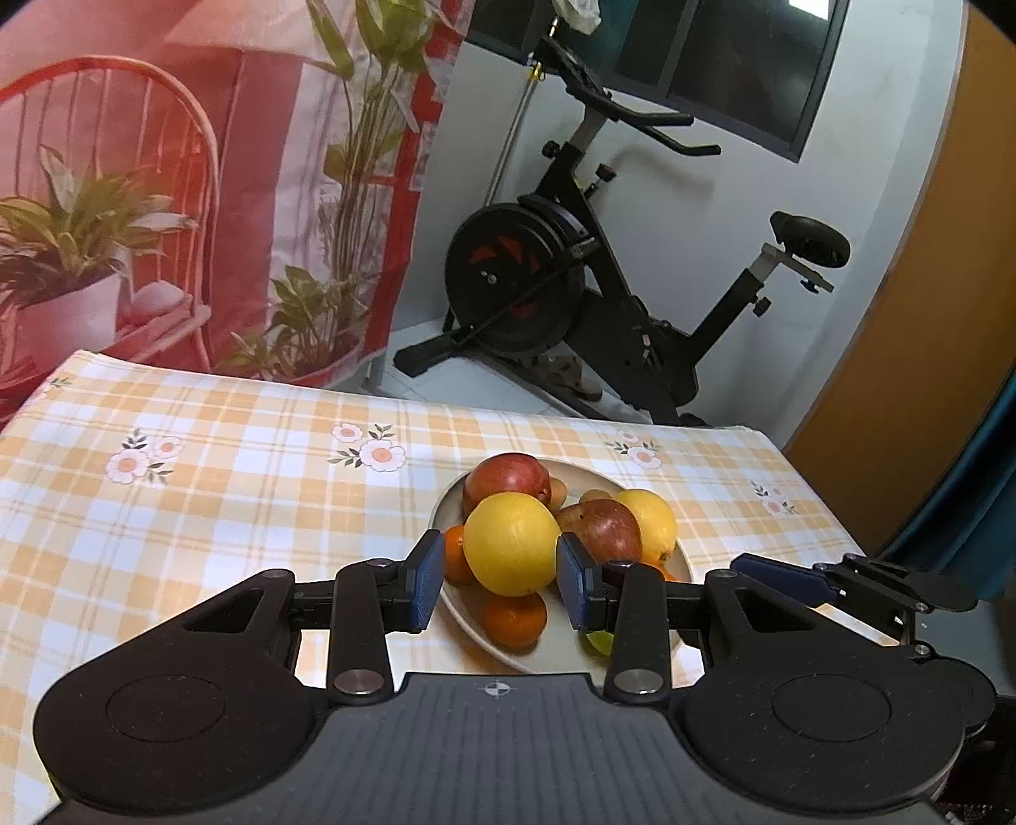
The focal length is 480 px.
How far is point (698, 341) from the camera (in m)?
1.11
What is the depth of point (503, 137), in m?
1.40
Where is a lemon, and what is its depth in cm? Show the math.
Location: (512, 544)
Opposite edges: (502, 596), (518, 492)
Size in the image = √((518 - 502)² + (596 - 492)²) = 105 px
Physical size ≈ 5.9 cm
Distance = focal length · physical size / size in the image = 480 · 5.9 / 105 = 27.0 cm
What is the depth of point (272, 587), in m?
0.09
